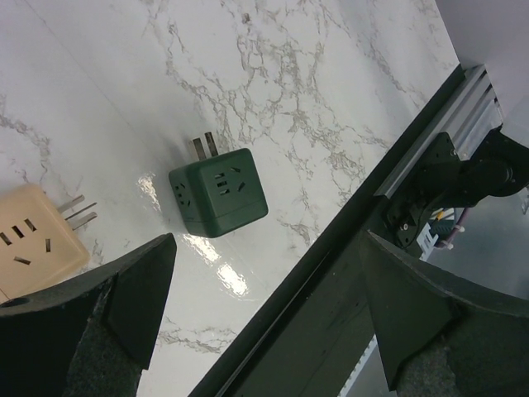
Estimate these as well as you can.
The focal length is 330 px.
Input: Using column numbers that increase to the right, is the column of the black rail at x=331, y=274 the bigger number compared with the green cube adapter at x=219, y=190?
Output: yes
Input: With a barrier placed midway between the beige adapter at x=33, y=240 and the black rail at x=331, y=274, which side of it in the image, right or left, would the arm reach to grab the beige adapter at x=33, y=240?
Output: left
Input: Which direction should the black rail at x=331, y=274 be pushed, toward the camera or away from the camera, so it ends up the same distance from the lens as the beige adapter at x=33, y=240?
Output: toward the camera
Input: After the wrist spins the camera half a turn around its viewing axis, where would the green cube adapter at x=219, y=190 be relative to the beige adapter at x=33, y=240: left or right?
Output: left
